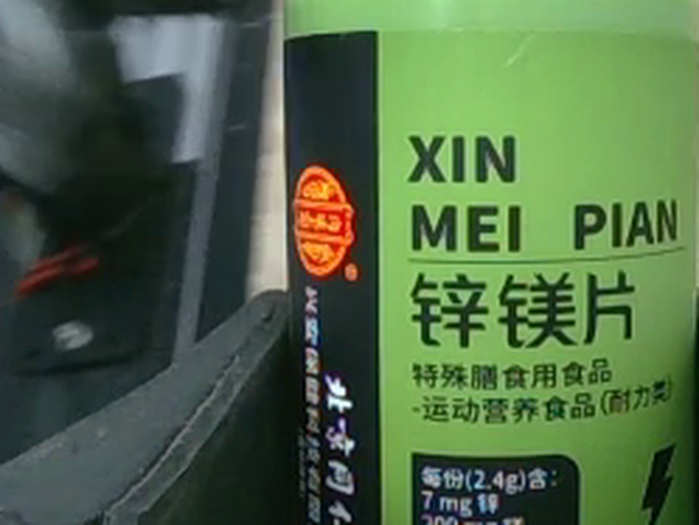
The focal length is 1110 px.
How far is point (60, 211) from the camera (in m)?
0.572
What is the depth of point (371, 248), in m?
0.113
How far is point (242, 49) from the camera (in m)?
0.684
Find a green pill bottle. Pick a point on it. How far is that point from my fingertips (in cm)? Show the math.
Where the fingertips would meet: pixel (497, 318), depth ≈ 14.9 cm
Green pill bottle: pixel (495, 26), depth ≈ 10.8 cm
Forward = object depth − fingertip depth = 10.8 − 14.9 = -4.1 cm
Right of the fingertips ≈ 0.0 cm
Down from the fingertips ≈ -3.3 cm
Straight-line distance = √(forward² + right² + down²) = √((-4.1)² + 0.0² + (-3.3)²) = 5.3 cm
